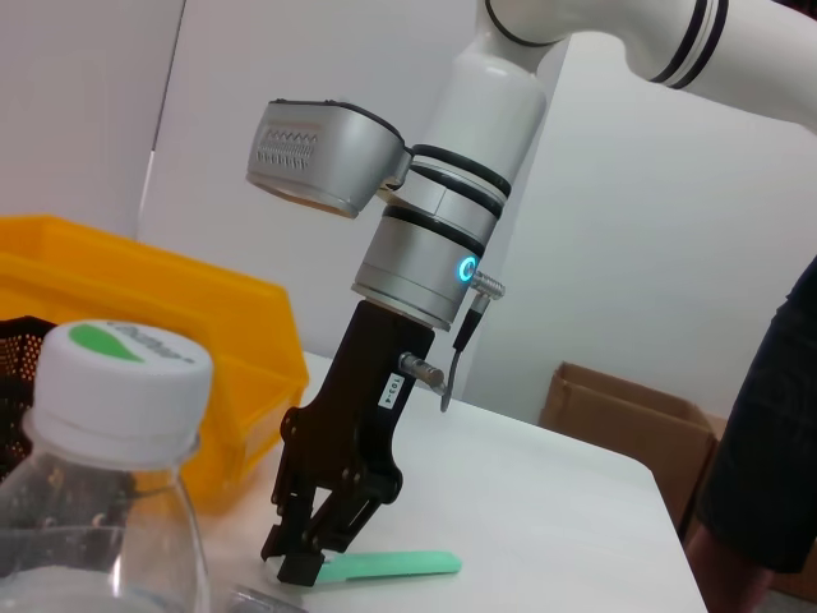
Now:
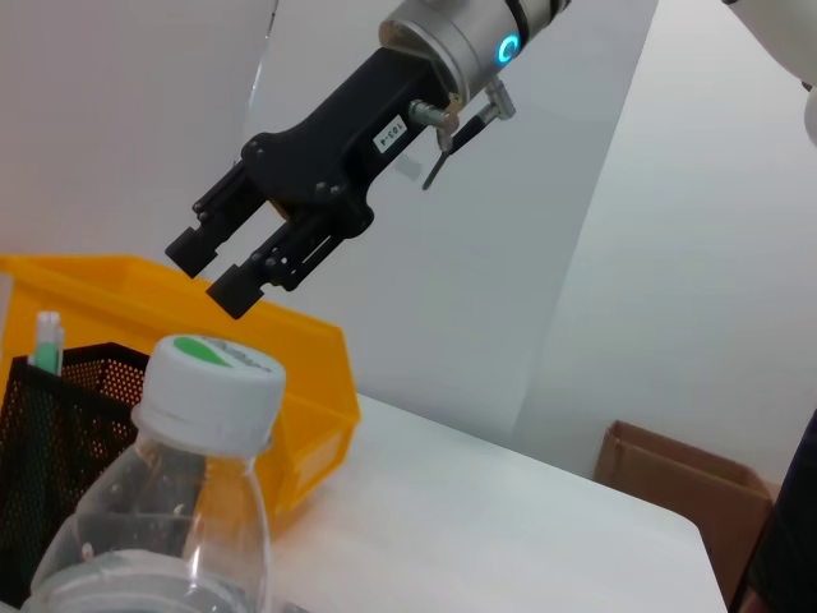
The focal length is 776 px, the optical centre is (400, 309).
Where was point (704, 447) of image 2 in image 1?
[647, 384]
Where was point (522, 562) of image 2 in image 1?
[480, 519]
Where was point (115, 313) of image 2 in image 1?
[32, 282]
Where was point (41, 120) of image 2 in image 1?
out of view
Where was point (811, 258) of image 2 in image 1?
[749, 195]
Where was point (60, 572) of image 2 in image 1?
out of view
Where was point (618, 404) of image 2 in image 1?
[565, 346]
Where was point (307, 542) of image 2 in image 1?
[257, 514]
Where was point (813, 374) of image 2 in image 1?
[751, 309]
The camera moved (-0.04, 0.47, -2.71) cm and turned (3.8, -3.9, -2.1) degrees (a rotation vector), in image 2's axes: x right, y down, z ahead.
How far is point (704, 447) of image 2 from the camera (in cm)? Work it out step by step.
In image 1: (647, 384)
Lens distortion: small
Corrected for the turn = (647, 384) rotated by (-3.8, 3.9, 2.1) degrees = (705, 449)
Disparity in y = 449 - 447 = 2 px, too small to triangulate
Depth by eye ≈ 258.7 cm
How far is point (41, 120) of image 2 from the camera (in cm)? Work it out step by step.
In image 1: out of view, so can't triangulate
Depth by eye ≈ 58.1 cm
